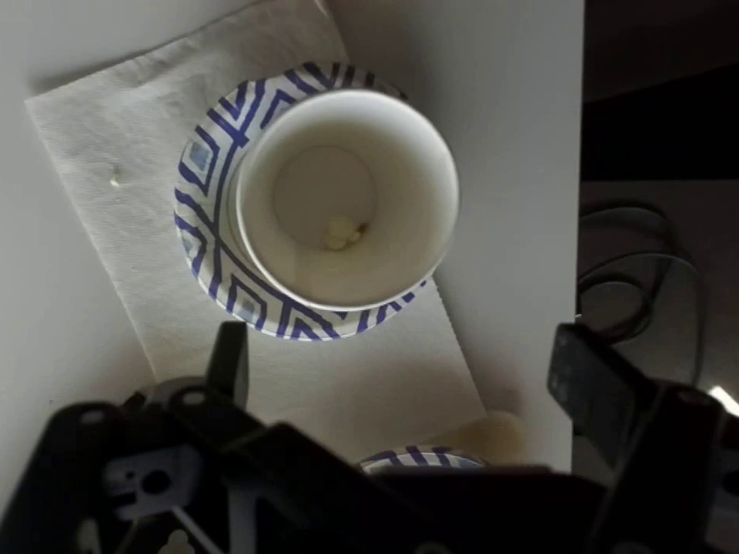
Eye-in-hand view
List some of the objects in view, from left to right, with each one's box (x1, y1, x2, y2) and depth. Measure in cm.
1. white paper towel: [27, 0, 483, 459], 32.5 cm
2. blue patterned paper bowl: [174, 62, 415, 341], 29.7 cm
3. white paper cup: [232, 89, 459, 311], 30.6 cm

